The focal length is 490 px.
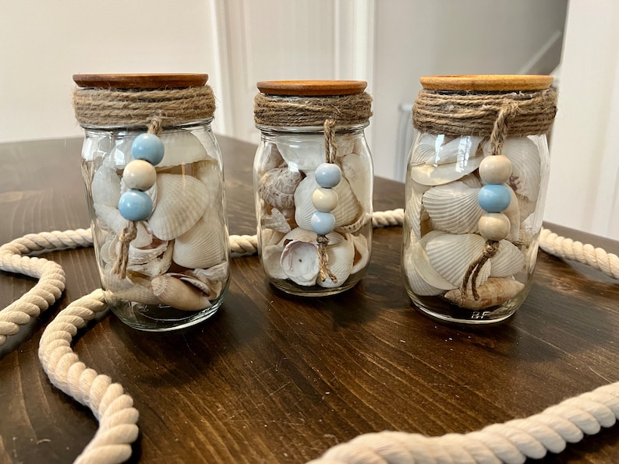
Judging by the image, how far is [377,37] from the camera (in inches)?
78.7

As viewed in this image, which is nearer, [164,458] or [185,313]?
[164,458]

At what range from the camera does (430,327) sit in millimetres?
422

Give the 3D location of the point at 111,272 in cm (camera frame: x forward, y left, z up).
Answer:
(37, 15, -3)

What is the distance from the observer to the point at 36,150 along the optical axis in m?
1.37

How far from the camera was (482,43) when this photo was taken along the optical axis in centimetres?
215

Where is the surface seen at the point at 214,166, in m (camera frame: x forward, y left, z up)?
(0.43, 0.08, 0.06)

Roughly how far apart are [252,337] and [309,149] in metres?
0.18

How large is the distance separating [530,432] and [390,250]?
13.2 inches

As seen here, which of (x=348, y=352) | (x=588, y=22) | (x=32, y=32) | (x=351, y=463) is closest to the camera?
(x=351, y=463)

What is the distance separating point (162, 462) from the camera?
280mm

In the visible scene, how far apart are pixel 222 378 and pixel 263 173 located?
21 cm

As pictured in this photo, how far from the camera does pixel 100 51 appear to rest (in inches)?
76.1

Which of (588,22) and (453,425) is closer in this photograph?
(453,425)

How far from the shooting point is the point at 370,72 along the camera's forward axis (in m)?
2.02

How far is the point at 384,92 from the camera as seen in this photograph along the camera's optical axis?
207cm

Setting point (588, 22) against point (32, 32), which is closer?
point (588, 22)

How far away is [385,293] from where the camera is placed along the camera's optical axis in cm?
49

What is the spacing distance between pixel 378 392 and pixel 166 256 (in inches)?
7.8

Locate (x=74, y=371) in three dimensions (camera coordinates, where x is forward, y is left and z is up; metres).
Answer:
(0.34, 0.16, -0.10)

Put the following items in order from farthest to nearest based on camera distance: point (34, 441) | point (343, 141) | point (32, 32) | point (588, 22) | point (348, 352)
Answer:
point (32, 32), point (588, 22), point (343, 141), point (348, 352), point (34, 441)

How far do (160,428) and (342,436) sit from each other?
0.37ft

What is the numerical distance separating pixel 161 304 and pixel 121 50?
184 cm
